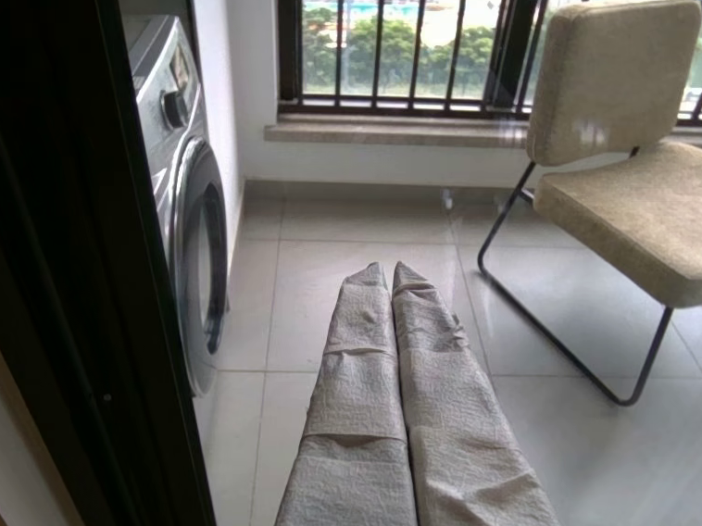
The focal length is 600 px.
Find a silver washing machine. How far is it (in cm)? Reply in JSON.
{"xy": [169, 97], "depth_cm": 90.8}
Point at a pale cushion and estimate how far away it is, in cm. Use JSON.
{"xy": [700, 227], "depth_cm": 140.5}
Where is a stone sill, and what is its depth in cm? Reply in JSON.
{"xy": [445, 132], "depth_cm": 197.5}
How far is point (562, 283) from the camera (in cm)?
181.3
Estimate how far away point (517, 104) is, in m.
2.036
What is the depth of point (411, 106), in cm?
201.1
